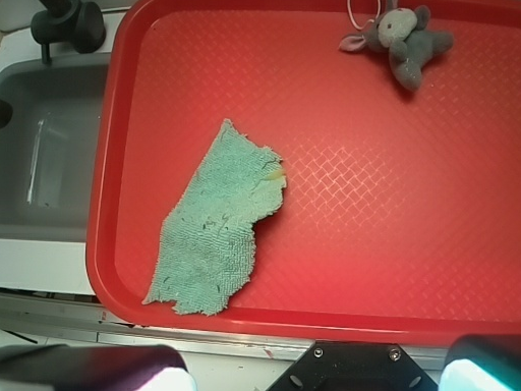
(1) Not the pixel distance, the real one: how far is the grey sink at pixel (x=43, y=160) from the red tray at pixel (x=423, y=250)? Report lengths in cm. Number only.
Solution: 35.3
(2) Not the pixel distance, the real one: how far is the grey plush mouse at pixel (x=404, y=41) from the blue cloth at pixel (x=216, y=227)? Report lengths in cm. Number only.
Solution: 21.1
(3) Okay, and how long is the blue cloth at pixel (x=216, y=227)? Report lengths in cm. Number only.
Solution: 15.1
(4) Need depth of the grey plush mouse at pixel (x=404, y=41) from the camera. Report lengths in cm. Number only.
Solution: 26.3
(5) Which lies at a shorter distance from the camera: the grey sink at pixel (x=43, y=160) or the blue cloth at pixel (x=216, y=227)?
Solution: blue cloth
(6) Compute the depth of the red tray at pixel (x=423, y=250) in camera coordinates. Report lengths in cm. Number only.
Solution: 27.3
